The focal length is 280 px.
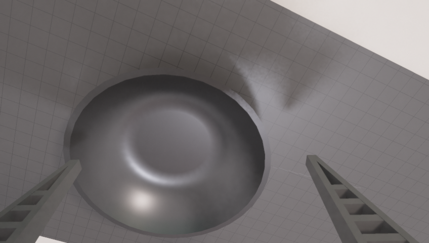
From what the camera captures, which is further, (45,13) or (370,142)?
(370,142)

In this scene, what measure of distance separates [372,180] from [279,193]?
0.060 meters

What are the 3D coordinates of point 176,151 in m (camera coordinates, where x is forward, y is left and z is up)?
(0.165, 0.022, -0.018)

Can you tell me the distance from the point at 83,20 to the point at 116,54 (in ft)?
0.068

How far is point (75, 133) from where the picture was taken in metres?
0.135

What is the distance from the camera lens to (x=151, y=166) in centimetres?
16.9

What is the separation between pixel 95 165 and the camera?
154 millimetres

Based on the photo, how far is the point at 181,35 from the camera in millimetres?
138

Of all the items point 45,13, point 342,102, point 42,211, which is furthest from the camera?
point 342,102

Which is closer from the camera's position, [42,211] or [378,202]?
[42,211]

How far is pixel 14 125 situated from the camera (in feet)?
0.523

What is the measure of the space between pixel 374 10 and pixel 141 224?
0.548 ft

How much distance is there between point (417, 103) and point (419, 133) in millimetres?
21

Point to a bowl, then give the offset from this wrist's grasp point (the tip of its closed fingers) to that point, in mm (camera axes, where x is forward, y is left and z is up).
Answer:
[168,152], offset (37, 17, 0)

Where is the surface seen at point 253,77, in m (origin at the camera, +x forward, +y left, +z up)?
(0.149, -0.021, 0.023)

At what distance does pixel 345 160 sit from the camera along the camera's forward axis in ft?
0.573

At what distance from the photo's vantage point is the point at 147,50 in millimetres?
141

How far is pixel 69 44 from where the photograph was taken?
13.9 cm
